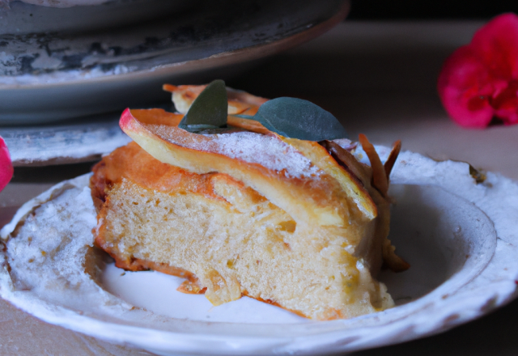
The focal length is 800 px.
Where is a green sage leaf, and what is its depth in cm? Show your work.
Position in the image: (299, 120)
Edge pixels: (257, 110), (346, 133)
Size in the image = sqrt((346 - 257)^2 + (133 - 110)^2) = 92 px
Physical size: about 2.9 cm
Depth = focal length * physical size / size in the image = 800 * 2.9 / 92 = 25.2 cm
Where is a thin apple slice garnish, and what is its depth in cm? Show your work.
Position in the image: (246, 165)
Edge pixels: (122, 116), (348, 209)
Size in the image = sqrt((348 - 122)^2 + (209 - 116)^2) = 244 px
Physical size: about 7.7 cm
Depth = focal length * physical size / size in the image = 800 * 7.7 / 244 = 25.2 cm
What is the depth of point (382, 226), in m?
0.27
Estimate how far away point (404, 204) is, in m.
0.29
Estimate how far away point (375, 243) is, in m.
0.26
